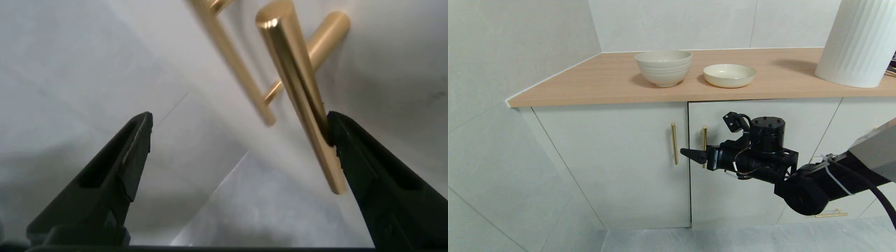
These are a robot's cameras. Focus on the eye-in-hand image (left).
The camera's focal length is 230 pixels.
The z-distance from the camera to the point at (201, 222) is 82.4 cm.
The actual distance between the point at (232, 229) and the point at (79, 166) is close to 49.6 cm.
In this image, the depth of the point at (232, 229) is roughly 75.2 cm.
